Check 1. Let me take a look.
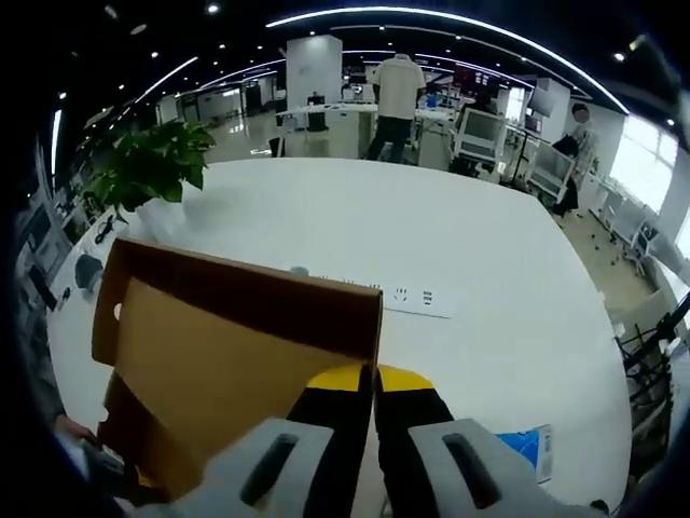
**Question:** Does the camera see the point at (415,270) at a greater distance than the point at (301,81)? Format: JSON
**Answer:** {"result": false}

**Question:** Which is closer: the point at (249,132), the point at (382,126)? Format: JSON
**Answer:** {"result": "point at (382,126)"}

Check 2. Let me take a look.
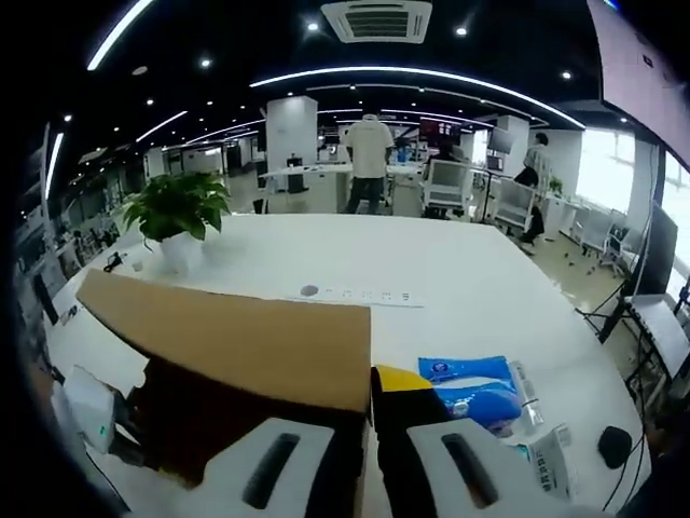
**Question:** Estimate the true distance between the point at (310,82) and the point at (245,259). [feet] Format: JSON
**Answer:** {"result_ft": 16.4}

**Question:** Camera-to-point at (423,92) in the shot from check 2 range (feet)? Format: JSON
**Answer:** {"result_ft": 13.8}

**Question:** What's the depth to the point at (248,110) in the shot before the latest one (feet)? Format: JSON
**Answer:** {"result_ft": 14.3}

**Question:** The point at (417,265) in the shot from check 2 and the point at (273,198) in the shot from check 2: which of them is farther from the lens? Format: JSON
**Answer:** {"result": "point at (273,198) in the shot from check 2"}

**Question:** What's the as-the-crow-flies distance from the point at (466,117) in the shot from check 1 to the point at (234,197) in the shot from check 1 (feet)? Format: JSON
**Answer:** {"result_ft": 7.0}

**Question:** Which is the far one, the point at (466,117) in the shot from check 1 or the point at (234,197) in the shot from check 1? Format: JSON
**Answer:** {"result": "point at (466,117) in the shot from check 1"}

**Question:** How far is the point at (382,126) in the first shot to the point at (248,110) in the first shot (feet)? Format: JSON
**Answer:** {"result_ft": 15.1}

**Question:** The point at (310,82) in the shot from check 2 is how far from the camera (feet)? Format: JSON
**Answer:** {"result_ft": 12.0}

